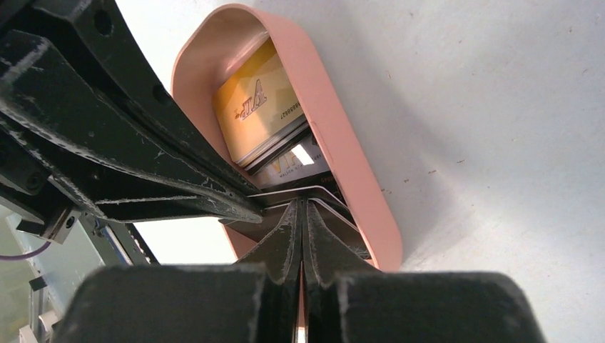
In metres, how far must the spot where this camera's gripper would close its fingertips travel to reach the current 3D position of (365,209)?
0.03

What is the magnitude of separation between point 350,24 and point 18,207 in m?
0.17

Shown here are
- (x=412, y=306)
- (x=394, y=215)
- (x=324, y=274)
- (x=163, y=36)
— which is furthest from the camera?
(x=163, y=36)

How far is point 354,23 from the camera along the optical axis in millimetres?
168

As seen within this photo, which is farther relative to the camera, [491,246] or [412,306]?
[491,246]

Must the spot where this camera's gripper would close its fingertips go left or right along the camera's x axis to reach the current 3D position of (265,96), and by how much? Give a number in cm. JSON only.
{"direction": "left", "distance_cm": 2.3}

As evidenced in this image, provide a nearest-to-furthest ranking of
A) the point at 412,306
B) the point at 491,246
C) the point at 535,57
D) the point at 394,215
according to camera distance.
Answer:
1. the point at 412,306
2. the point at 535,57
3. the point at 491,246
4. the point at 394,215

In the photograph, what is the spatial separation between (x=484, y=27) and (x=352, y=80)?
67 millimetres

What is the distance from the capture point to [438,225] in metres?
0.17

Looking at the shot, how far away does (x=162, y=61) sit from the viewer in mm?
273

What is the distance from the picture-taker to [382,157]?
17.7 cm

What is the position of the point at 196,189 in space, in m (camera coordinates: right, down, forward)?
(-0.048, 0.008, 0.136)

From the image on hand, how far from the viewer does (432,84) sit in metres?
0.15

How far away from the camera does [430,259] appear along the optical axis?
6.87 inches

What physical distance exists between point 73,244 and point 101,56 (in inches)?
22.82

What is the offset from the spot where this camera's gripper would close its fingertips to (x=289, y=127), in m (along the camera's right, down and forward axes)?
(-0.008, -0.044, 0.039)

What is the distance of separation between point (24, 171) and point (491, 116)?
18.6 cm

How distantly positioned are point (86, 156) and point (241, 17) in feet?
0.38

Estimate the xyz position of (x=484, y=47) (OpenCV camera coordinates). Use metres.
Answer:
(0.081, -0.056, 0.137)

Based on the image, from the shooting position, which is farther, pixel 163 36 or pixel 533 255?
pixel 163 36

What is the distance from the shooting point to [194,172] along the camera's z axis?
133 millimetres

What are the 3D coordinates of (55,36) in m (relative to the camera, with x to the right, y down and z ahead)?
(-0.076, -0.041, 0.093)

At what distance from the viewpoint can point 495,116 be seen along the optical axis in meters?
0.14

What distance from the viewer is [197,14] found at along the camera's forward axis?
0.769 feet

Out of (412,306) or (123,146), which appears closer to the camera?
(412,306)

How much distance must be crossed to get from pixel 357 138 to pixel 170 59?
18.6 cm

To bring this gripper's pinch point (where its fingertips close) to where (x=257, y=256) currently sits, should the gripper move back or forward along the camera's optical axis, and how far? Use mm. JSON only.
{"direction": "back", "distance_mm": 68}
